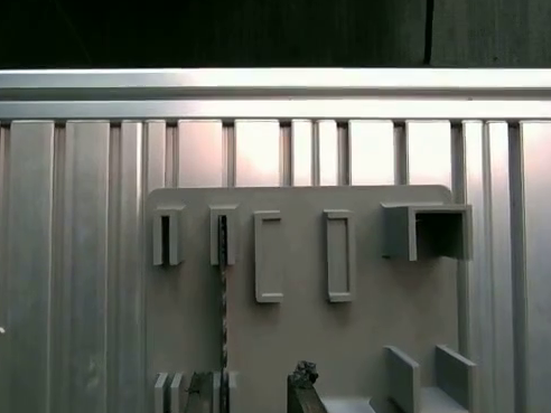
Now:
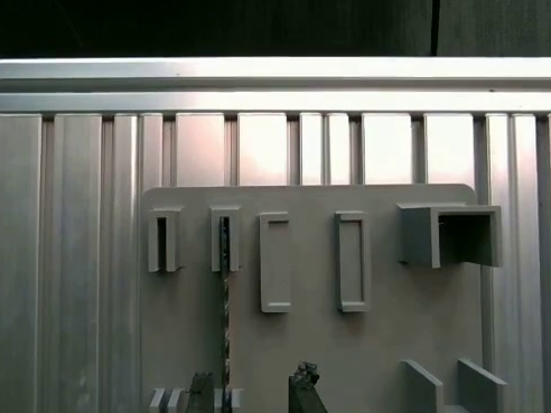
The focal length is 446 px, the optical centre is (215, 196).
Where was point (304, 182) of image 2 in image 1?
[295, 183]
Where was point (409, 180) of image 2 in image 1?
[392, 181]
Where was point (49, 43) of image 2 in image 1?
[52, 46]
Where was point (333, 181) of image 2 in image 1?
[322, 182]
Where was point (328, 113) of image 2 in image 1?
[318, 120]
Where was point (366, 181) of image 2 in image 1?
[352, 182]
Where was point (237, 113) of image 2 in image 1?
[234, 120]
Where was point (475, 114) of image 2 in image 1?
[453, 121]
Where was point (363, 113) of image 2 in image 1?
[350, 120]
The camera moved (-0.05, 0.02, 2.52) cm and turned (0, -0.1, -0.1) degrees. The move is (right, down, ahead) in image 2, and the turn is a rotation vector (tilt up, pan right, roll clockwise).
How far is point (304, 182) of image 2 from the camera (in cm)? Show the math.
Same point in image 1: (295, 183)
Lens distortion: small
Without the rotation = (295, 183) rotated by (0, 0.1, 0.1) degrees = (296, 183)
Shift in x = 296 - 304 = -8 px, too small to triangulate
Depth ≈ 28.1 cm
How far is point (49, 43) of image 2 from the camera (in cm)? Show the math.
Same point in image 1: (52, 46)
Lens distortion: small
Without the rotation = (52, 46) rotated by (0, 0.1, 0.1) degrees = (53, 46)
Shift in x = 53 - 49 = 4 px, too small to triangulate
Depth ≈ 113.0 cm
